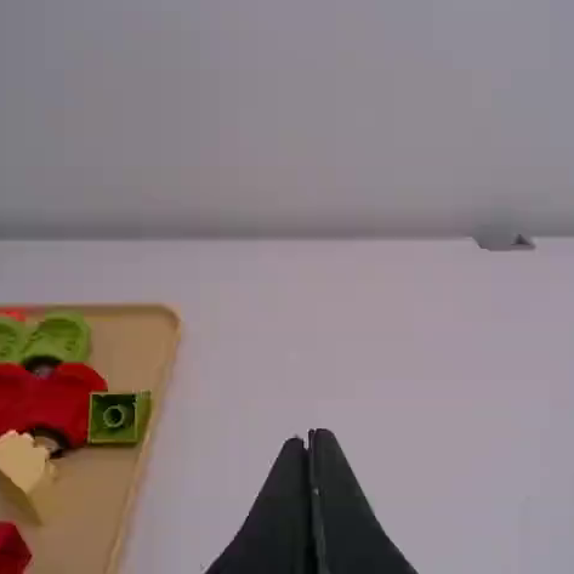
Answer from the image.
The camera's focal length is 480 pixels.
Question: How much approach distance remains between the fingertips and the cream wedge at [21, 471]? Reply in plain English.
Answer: The forward offset of the cream wedge at [21, 471] from the gripper's fingertips along the gripper's axis is 120 millimeters.

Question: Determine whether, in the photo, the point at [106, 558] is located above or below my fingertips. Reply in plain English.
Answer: The point at [106, 558] appears below the fingertips in the photo.

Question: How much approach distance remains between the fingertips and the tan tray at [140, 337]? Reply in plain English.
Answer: The forward offset of the tan tray at [140, 337] from the gripper's fingertips along the gripper's axis is 275 millimeters.

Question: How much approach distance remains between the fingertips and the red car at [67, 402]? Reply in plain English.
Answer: The forward offset of the red car at [67, 402] from the gripper's fingertips along the gripper's axis is 175 millimeters.

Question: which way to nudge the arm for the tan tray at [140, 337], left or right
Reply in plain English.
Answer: Relative to the end effector, the tan tray at [140, 337] falls on the left.

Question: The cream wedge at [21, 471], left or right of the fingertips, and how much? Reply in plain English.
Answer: Centering the tool tip on the cream wedge at [21, 471] calls for a sideways translation of 161 millimeters to the left.

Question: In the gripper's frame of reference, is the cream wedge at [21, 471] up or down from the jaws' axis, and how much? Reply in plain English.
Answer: In the wrist view, the vertical jog that puts the tool tip in line with the cream wedge at [21, 471] is 135 millimeters down.

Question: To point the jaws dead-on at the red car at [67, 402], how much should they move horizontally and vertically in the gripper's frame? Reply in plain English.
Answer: Aligning the claw with the red car at [67, 402] in the end effector's frame takes 159 millimeters to the left and 132 millimeters down.

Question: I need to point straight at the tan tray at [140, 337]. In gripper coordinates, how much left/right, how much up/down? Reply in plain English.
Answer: To center the tan tray at [140, 337] on the tool axis, the gripper moves 144 millimeters to the left and 145 millimeters down.

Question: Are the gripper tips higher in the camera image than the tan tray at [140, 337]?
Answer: No.

